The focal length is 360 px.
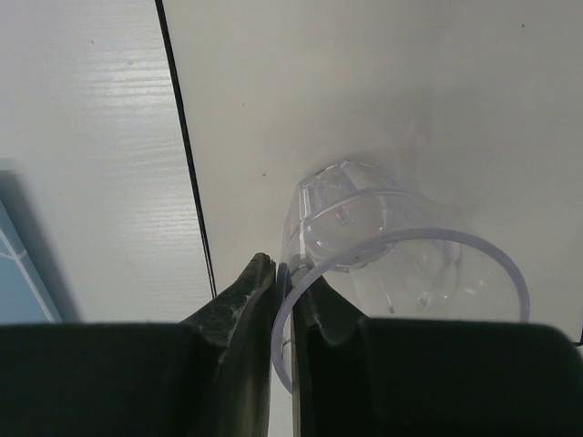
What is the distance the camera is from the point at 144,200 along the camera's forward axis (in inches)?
8.50

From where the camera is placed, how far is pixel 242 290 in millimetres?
100

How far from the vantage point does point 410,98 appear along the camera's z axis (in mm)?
183

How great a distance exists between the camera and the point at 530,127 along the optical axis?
7.30 inches

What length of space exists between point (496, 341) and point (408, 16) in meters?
0.176

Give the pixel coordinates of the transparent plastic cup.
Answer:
[383,237]

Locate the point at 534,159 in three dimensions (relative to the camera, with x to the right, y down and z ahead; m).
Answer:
(0.133, -0.030, 0.192)

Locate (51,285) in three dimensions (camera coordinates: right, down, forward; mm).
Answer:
(-163, 48, 243)

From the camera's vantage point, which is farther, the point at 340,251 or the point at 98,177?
the point at 98,177

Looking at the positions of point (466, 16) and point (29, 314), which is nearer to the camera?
point (466, 16)

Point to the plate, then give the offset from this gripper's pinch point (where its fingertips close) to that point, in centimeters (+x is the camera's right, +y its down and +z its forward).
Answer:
[364, 82], offset (4.1, -8.6, 3.2)

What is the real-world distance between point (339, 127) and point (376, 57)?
0.126 feet

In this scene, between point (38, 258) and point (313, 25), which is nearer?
point (313, 25)

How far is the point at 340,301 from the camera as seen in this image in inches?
3.61

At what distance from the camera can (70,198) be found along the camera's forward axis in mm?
217

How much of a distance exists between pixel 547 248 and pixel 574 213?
24mm

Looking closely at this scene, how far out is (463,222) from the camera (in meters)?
0.207

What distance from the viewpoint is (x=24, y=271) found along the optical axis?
23.0cm

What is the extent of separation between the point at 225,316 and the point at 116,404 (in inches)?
2.06
